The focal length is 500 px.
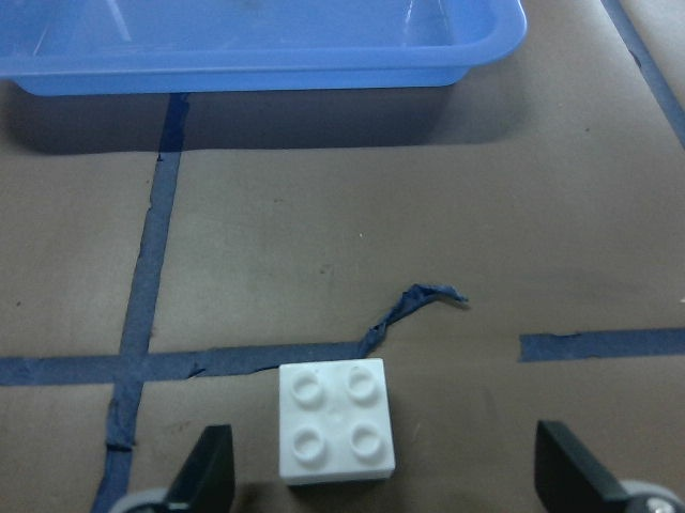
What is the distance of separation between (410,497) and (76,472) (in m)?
0.10

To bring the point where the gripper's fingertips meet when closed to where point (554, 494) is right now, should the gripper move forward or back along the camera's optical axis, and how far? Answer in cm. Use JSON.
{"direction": "back", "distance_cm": 2.8}

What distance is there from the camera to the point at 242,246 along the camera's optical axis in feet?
0.65

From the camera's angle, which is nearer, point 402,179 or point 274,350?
point 274,350

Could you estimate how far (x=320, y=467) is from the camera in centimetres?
13.6

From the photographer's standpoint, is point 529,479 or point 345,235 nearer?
point 529,479

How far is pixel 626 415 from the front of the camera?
0.16m

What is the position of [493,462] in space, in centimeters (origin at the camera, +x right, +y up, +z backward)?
(4.7, -6.5, -15.6)

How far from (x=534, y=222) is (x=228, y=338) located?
0.13 m

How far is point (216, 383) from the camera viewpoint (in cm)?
16.8

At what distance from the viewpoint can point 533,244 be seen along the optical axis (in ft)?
0.65

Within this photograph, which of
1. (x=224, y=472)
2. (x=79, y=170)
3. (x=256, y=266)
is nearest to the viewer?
(x=224, y=472)

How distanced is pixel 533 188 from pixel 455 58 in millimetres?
64

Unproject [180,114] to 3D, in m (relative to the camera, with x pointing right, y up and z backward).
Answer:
(-0.077, 0.067, -0.234)

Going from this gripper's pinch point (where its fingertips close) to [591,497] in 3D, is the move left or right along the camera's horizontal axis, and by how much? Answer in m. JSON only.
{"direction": "right", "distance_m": 0.044}

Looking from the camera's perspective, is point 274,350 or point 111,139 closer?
point 274,350

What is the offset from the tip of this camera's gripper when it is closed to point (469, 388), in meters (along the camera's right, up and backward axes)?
(0.030, 0.013, -0.008)

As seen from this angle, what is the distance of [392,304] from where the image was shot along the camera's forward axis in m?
0.18

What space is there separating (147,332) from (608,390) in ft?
0.53

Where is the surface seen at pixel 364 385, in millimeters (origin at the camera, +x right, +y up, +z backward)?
(6, -38, -147)

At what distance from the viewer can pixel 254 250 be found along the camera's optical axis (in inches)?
7.71

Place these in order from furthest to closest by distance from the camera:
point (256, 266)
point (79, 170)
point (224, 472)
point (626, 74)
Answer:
1. point (626, 74)
2. point (79, 170)
3. point (256, 266)
4. point (224, 472)

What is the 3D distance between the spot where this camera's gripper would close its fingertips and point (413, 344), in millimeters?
33

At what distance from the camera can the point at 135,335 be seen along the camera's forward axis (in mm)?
177

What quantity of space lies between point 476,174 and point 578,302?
0.226 ft

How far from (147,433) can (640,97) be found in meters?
0.27

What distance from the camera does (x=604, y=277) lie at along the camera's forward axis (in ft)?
0.63
